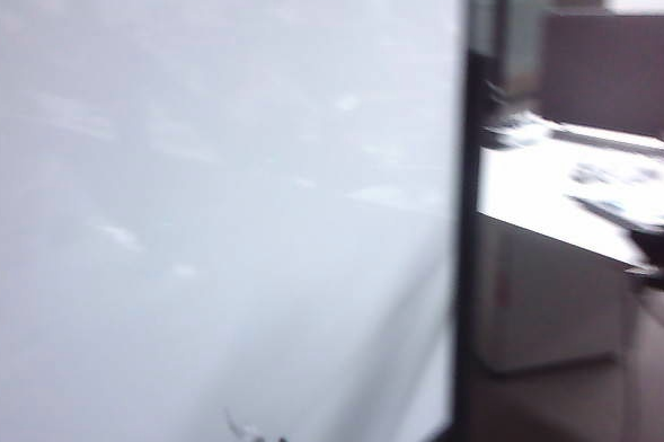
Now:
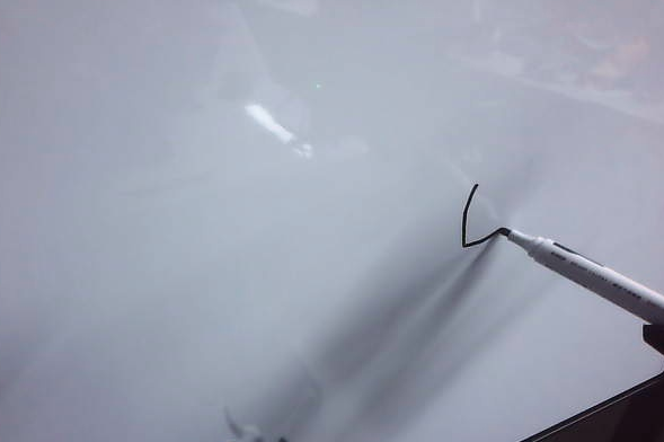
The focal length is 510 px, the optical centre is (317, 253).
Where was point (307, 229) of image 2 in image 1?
[103, 403]
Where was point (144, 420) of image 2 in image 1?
out of view
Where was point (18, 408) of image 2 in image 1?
out of view
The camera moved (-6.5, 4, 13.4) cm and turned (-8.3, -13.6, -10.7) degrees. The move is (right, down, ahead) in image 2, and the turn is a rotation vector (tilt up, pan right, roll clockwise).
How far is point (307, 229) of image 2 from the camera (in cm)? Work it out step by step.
Match in image 1: (103, 403)
Lens distortion: small
Corrected for the turn = (103, 403) rotated by (8.3, 13.6, 10.7) degrees = (223, 291)
Disparity in x = 223 - 307 = -84 px
Pixels from centre = 223 - 317 = -94 px
Depth = (focal length * move right - pixels from centre * move ahead) / disparity = (510 * (-6.5) - (-94) * 13.4) / (-84) = (-3315 - (-1259.6)) / (-84) = -2055.4 / (-84) = 24.5 cm
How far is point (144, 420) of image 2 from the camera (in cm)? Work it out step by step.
Match in image 1: out of view, so can't triangulate
Estimated depth ≈ 27.5 cm
